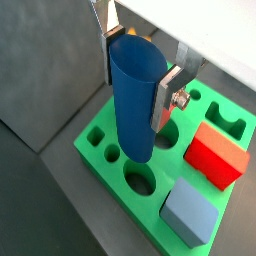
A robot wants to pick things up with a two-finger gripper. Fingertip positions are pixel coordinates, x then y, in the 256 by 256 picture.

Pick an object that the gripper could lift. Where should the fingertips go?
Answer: [[188, 135], [238, 184]]

